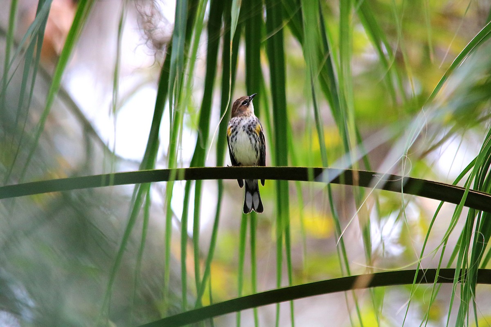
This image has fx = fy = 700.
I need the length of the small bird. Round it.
12 cm
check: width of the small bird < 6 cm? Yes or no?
Yes
